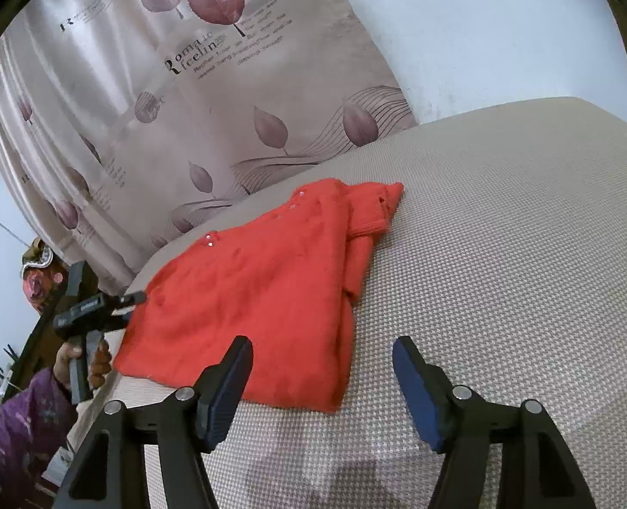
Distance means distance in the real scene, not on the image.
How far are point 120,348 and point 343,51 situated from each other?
57.3 cm

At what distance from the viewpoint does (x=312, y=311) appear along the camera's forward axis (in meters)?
0.168

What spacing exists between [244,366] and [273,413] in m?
0.074

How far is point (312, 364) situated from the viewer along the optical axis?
0.466 feet

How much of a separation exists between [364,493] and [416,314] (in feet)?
0.351

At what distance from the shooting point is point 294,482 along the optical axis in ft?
0.341

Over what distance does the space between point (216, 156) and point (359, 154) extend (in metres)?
0.312

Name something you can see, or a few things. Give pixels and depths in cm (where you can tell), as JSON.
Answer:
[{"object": "pale woven cushion", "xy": [518, 259], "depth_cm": 13.3}, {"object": "ribbed cuff", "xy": [367, 228], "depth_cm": 20.9}, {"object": "leaf-printed curtain", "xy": [194, 120]}, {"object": "red knit garment", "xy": [259, 289], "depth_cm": 22.8}]

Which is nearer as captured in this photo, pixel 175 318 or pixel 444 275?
pixel 444 275

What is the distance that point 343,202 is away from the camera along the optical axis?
246 mm

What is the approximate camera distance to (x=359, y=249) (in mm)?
202

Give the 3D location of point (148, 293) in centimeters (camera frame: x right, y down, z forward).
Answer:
(-27.9, 6.1, 38.3)

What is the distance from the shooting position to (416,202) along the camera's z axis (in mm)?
234

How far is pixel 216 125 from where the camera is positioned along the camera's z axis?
0.426 metres

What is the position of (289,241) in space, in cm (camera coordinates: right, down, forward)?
(-2.2, -1.2, 24.0)

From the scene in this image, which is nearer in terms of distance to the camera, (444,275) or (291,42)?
(444,275)

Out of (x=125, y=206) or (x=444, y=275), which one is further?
(x=125, y=206)

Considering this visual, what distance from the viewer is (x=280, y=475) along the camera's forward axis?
111mm
